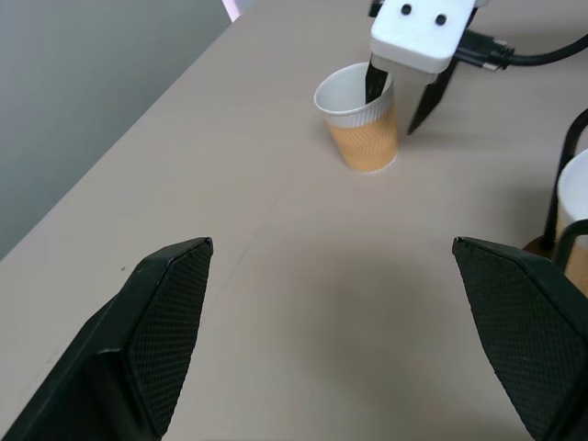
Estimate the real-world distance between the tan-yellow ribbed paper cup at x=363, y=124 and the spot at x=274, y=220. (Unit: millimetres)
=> 132 millimetres
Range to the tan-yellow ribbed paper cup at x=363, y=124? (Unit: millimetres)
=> 322 millimetres
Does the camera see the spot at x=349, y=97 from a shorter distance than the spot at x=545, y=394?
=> No
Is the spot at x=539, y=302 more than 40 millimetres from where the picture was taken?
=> Yes
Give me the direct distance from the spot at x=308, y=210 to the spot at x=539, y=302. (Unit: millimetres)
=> 307 millimetres
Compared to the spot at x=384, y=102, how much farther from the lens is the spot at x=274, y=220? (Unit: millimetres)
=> 65 millimetres
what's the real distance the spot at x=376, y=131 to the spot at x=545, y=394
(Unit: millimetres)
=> 293 millimetres
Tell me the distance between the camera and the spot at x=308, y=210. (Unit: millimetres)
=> 372 millimetres
